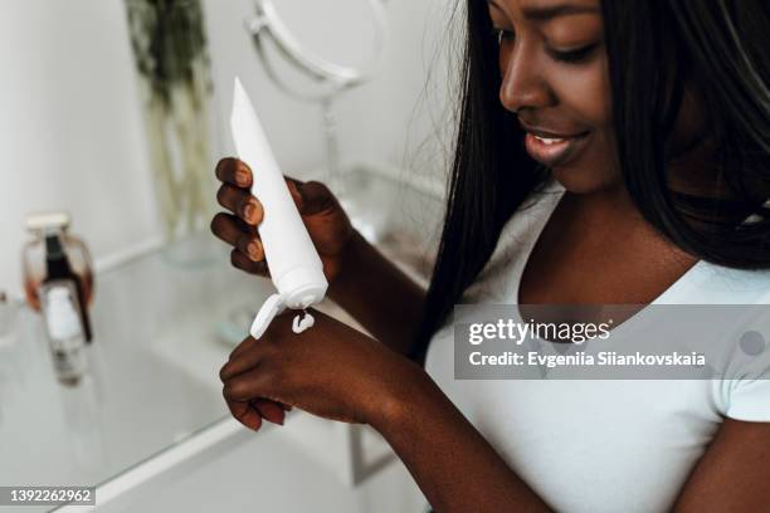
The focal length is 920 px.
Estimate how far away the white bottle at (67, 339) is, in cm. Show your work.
Opposite edges: (55, 282), (75, 385)
Real size ≈ 10.6 cm
Size in the image = sqrt((75 - 55)^2 + (385 - 282)^2) = 105 px
Depth = focal length * real size / size in the image = 920 * 10.6 / 105 = 92.9 cm
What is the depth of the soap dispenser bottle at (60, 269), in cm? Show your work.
Opposite edges: (30, 216), (89, 343)
Real size ≈ 14.4 cm
Size in the image = sqrt((89 - 30)^2 + (343 - 216)^2) = 140 px
Depth = focal length * real size / size in the image = 920 * 14.4 / 140 = 94.6 cm
